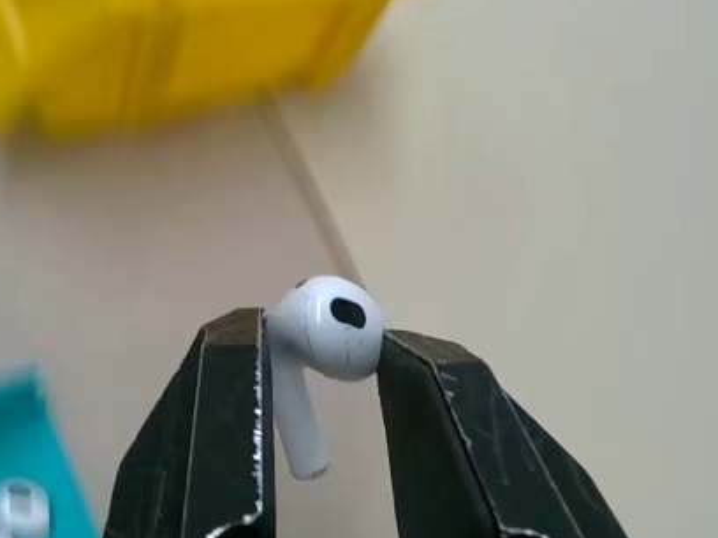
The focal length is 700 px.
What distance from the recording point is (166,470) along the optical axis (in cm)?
6.1

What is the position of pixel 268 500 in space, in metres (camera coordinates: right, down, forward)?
(-0.008, 0.020, 0.059)

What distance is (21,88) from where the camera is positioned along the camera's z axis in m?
0.211

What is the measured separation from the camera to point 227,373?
0.072m

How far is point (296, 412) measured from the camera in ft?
0.341

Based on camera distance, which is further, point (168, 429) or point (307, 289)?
point (307, 289)

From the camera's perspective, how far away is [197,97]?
0.272 m

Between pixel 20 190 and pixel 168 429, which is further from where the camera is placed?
pixel 20 190

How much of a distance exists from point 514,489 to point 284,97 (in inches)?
10.12

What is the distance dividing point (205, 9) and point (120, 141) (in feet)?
0.190

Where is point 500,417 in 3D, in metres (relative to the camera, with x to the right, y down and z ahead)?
(0.014, 0.015, 0.072)

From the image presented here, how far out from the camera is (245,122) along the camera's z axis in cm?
28.5

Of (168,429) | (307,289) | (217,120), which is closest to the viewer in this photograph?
(168,429)

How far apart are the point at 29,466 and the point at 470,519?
16.5 centimetres

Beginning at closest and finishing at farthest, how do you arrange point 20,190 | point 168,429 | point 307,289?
point 168,429 < point 307,289 < point 20,190

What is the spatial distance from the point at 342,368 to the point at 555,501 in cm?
3.9

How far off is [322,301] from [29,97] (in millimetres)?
169

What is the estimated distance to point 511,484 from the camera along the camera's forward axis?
65 millimetres

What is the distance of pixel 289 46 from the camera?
280mm

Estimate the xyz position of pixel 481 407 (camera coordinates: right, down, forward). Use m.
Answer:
(0.012, 0.014, 0.073)

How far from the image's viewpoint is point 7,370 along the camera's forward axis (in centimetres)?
19.7
